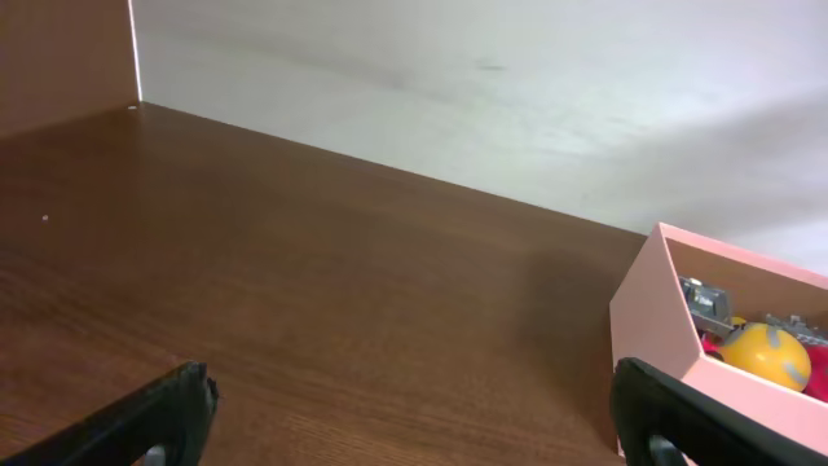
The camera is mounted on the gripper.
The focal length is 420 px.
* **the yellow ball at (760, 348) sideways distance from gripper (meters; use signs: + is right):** 0.252
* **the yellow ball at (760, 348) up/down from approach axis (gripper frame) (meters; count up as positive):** -0.137
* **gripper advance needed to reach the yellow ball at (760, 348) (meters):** 0.166
